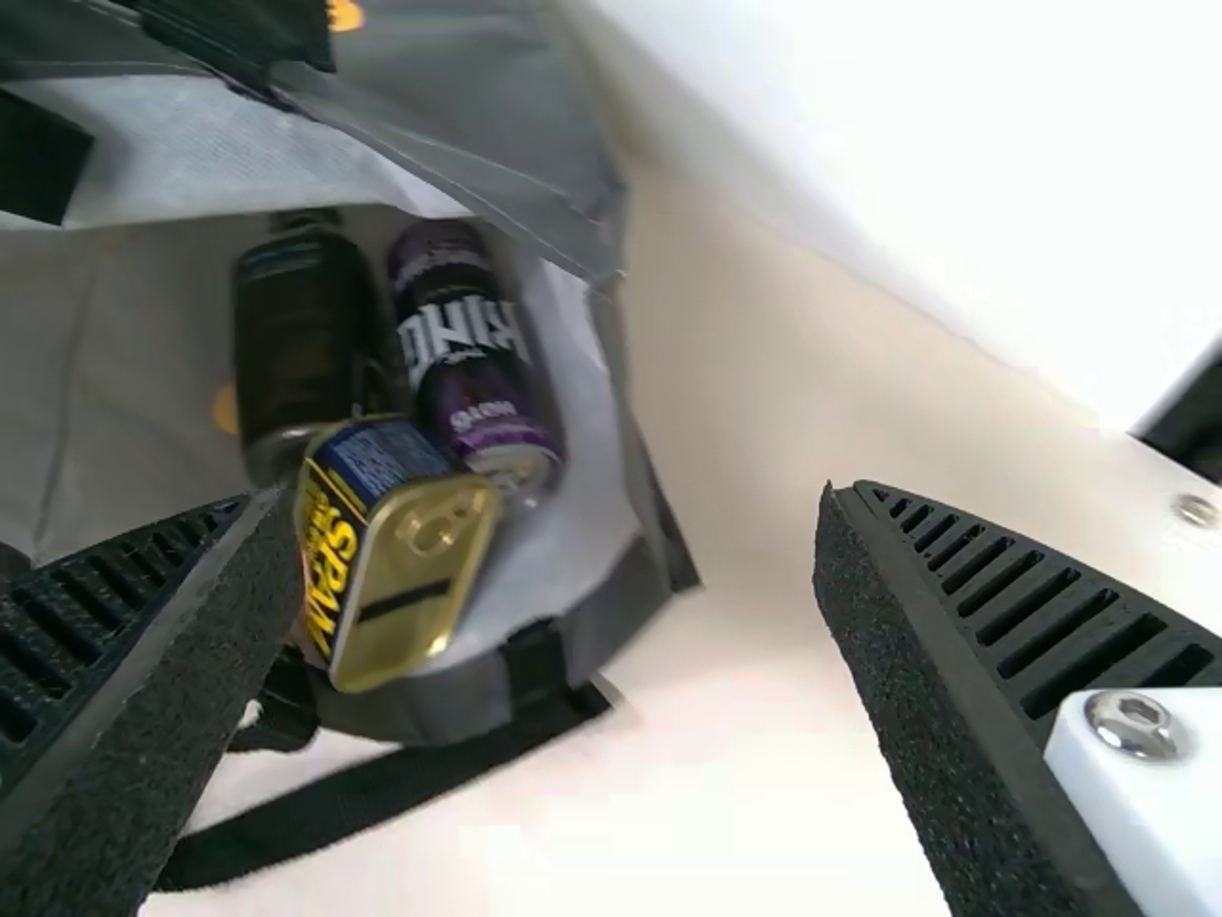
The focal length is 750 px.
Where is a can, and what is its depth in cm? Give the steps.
Pixel: (396, 524)
Edge pixels: (335, 687), (420, 431)
Size in pixels = sqrt((420 - 335)**2 + (687 - 431)**2) = 270 px
Physical size ~ 10.1 cm
Distance from the camera = focal length * physical size / size in pixels = 750 * 10.1 / 270 = 28.1 cm
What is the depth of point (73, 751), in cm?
6.4
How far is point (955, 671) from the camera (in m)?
0.074
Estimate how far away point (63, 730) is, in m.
0.066
